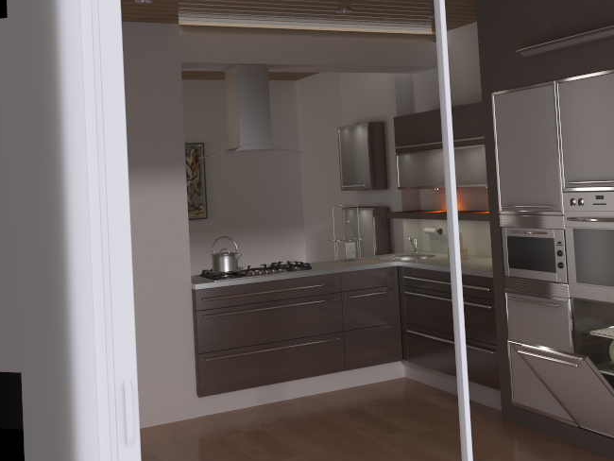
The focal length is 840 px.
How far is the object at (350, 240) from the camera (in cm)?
668.7
